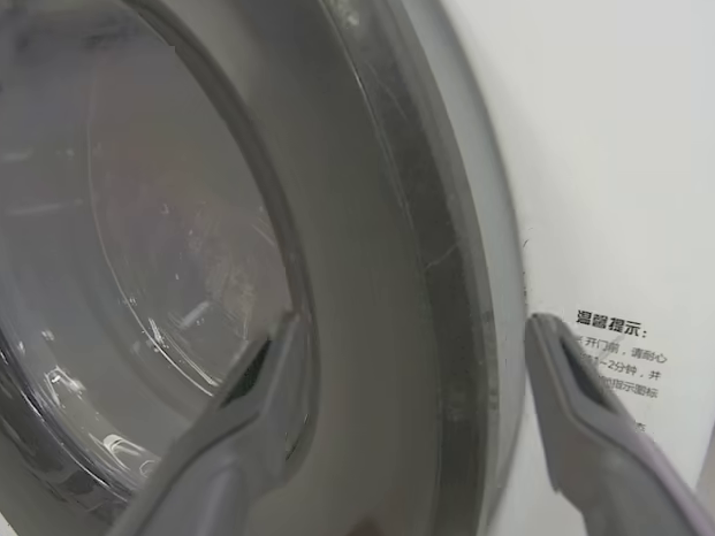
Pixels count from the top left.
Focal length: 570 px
The spot at pixel x=629, y=276 appears at a camera distance of 158 mm.
Between the spot at pixel x=458, y=269 and the spot at pixel x=580, y=259, the one lying at greater depth is the spot at pixel x=580, y=259.
The camera depth at the spot at pixel x=565, y=255 is 167 mm.
The range from the camera to the spot at pixel x=496, y=37 is 157 mm.
